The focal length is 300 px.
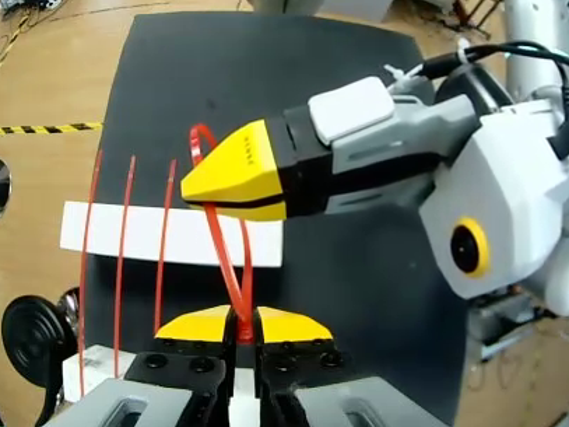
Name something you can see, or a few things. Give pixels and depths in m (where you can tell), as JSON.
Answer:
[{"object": "white block", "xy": [172, 234], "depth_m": 0.322}, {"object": "red tape strand", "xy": [225, 255]}]

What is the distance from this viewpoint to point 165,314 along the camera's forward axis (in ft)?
1.319

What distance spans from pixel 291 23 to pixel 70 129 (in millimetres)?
1265

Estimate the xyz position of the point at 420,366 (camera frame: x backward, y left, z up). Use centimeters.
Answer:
(-45.0, -25.3, -28.2)

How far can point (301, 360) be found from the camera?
0.071 m

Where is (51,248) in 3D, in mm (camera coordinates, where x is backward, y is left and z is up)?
(-1053, 1062, -197)

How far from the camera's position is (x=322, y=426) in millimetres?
48

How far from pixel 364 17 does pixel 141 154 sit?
1856mm

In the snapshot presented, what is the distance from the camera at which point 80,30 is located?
128.5 cm

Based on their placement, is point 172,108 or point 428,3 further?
point 428,3

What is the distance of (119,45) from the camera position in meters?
1.312

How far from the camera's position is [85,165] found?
115.8cm

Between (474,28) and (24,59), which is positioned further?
(474,28)

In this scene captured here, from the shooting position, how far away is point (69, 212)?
301 millimetres

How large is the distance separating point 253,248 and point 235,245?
0.068 feet

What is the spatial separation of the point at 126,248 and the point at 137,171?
174 mm

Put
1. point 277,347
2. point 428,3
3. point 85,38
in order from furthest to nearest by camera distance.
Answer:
1. point 428,3
2. point 85,38
3. point 277,347

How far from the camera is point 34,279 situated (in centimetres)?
100.4
